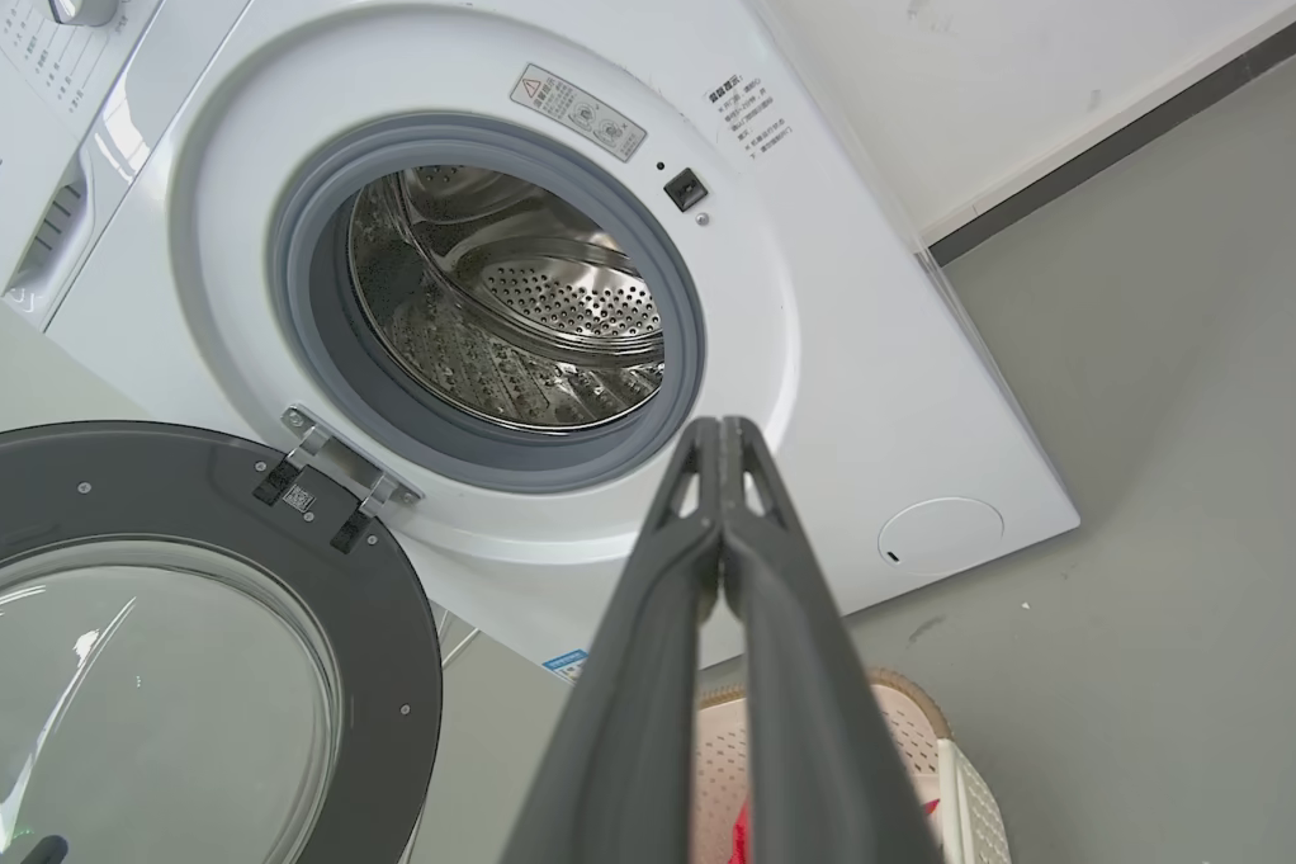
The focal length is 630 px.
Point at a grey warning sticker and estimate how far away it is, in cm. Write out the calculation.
Location: (578, 113)
Opposite edges: (519, 79), (640, 147)
Size in the image = √((640 - 519)² + (147 - 79)²) = 139 px
True size ≈ 8.3 cm
Distance = focal length × true size / size in the image = 630 × 8.3 / 139 = 37.6 cm
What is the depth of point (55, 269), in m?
0.464
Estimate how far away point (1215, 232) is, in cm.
72.8
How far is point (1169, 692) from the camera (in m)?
0.468
